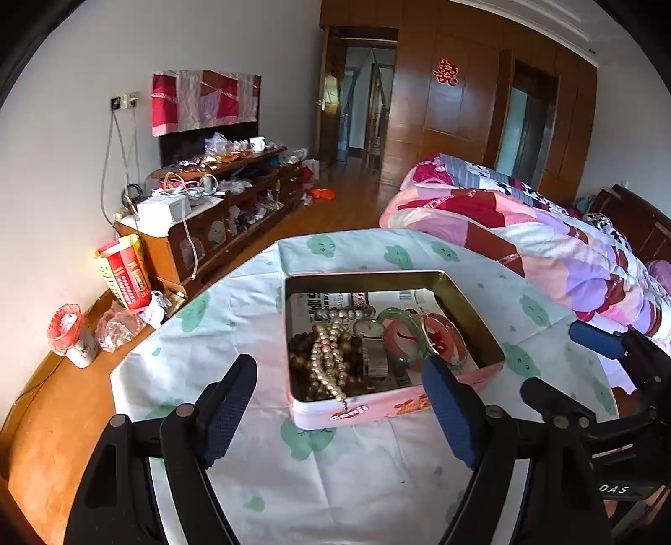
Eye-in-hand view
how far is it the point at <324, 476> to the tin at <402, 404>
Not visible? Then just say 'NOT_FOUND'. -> 3.2 inches
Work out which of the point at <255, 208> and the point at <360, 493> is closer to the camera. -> the point at <360, 493>
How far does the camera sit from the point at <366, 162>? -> 157.6 inches
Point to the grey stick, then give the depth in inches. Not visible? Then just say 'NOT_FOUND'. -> NOT_FOUND
